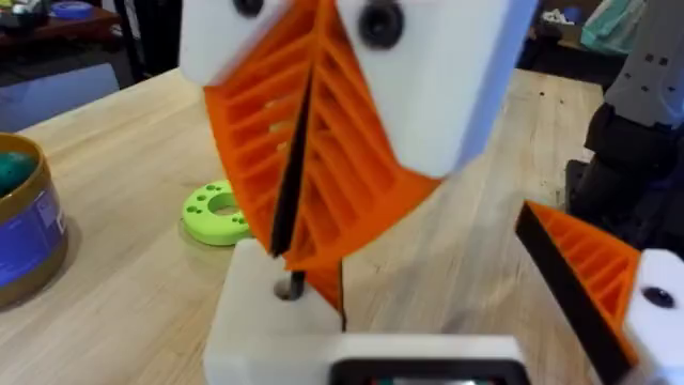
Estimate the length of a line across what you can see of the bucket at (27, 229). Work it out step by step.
Real size ≈ 12.6 cm
Edges: (34, 142), (34, 292)
Size in the image = 292 - 142 = 150 px
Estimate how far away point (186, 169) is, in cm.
48.5
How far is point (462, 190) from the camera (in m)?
0.487
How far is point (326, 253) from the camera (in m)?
0.131
